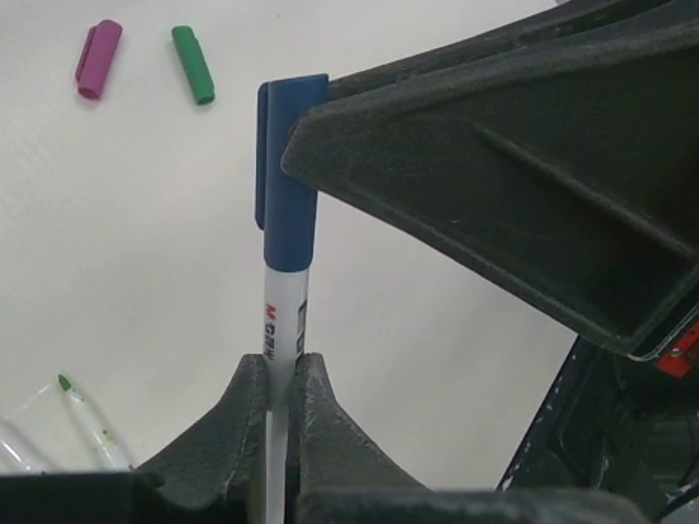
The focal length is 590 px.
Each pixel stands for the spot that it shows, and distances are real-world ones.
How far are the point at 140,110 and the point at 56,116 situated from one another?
0.041 meters

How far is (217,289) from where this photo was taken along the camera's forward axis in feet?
0.938

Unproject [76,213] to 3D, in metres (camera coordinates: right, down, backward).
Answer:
(-0.124, -0.022, -0.258)

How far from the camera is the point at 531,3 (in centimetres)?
52.6

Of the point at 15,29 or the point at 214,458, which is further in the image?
the point at 15,29

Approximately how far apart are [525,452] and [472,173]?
0.300 m

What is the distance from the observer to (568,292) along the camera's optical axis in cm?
12.2

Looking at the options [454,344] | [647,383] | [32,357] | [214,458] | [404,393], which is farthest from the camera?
[647,383]

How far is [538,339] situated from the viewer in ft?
1.331

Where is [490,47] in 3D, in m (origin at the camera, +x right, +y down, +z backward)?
(0.028, -0.042, -0.117)

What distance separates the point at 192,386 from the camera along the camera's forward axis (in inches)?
10.44

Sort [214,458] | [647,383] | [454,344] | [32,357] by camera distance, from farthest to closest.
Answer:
[647,383] → [454,344] → [32,357] → [214,458]

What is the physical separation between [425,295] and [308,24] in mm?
185

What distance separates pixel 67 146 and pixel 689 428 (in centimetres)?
46.7

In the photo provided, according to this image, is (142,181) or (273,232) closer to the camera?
(273,232)

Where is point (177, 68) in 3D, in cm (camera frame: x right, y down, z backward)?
(-9.2, -10.3, -30.8)

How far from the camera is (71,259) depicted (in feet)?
0.826

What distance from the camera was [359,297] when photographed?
1.089ft

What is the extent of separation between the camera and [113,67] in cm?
28.8

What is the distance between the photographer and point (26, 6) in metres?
0.271

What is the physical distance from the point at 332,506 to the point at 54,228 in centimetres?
25.5

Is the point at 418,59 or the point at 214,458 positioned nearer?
the point at 214,458

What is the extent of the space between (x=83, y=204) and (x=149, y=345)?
2.81 inches
